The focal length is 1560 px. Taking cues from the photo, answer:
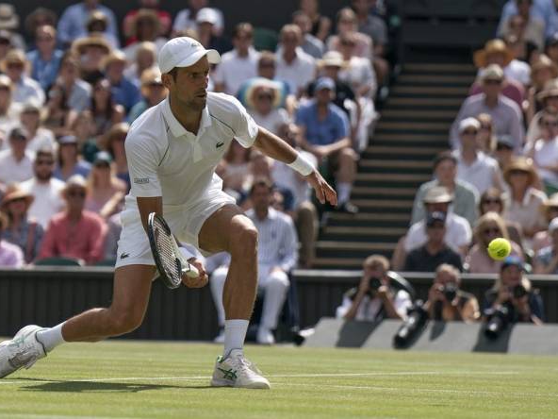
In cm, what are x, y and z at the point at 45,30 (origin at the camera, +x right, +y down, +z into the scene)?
(-332, -254, 2219)

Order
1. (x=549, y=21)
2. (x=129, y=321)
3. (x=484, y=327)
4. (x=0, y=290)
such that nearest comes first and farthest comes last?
(x=129, y=321)
(x=484, y=327)
(x=0, y=290)
(x=549, y=21)

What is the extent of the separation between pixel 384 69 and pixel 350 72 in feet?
3.80

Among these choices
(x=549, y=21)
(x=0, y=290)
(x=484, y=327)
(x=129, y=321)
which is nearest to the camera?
(x=129, y=321)

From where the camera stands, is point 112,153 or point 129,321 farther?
point 112,153

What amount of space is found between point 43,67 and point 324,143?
209 inches

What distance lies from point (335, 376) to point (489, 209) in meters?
7.22

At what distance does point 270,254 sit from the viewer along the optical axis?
16.5 m

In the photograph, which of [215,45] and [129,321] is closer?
[129,321]

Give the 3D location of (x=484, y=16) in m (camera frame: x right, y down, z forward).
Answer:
(2.98, -2.80, 22.63)

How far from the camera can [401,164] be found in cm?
2004

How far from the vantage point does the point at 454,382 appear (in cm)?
897

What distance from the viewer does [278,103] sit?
63.2ft

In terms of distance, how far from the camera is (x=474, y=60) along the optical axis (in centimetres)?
2177

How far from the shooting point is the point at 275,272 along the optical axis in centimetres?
1644

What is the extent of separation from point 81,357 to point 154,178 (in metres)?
4.06

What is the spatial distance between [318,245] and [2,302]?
3.74m

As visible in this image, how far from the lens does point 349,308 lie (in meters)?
16.1

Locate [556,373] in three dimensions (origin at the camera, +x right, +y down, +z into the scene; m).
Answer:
(1.89, 1.11, 10.58)

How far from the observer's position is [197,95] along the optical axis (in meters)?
7.93

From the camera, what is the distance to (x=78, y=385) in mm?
7759

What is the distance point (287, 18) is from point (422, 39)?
2522mm

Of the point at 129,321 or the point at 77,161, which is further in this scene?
the point at 77,161
